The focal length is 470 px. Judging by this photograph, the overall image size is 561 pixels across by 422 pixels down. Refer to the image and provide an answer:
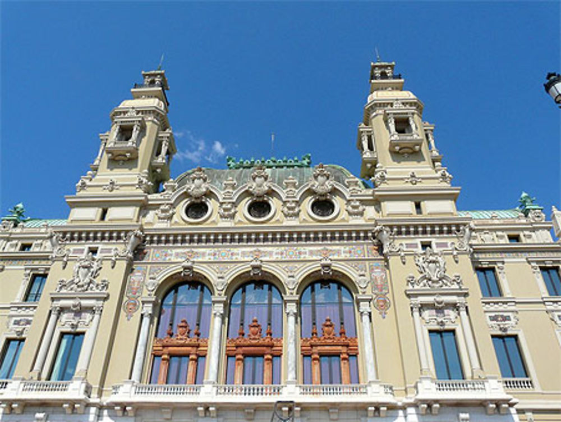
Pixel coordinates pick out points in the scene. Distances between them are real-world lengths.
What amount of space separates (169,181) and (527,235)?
27.2 meters

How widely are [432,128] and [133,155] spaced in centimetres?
2506

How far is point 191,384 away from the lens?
26828mm

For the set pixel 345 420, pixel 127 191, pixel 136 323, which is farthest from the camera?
pixel 127 191

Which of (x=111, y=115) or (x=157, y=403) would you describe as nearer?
(x=157, y=403)

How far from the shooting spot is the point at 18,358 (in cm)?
2953

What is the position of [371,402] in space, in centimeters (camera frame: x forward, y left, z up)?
(2462, -473, -990)

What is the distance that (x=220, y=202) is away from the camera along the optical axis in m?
34.5

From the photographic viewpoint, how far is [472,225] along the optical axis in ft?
109

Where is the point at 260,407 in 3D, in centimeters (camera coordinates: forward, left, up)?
(2520, 109, -1040)

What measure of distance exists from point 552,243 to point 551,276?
2380mm

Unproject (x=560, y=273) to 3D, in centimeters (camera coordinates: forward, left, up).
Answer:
(3284, -1935, -435)

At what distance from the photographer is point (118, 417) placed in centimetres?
2548

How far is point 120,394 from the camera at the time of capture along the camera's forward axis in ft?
84.6

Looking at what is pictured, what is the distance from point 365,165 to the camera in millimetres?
40062

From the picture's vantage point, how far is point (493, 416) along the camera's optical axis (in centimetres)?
2419

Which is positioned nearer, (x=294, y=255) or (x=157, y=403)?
(x=157, y=403)

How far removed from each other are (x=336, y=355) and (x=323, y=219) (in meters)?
9.37

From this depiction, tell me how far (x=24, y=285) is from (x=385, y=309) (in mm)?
25265

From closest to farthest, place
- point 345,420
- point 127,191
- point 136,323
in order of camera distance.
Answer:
point 345,420 < point 136,323 < point 127,191

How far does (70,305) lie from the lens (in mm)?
29391

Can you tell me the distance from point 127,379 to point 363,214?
18.5 metres
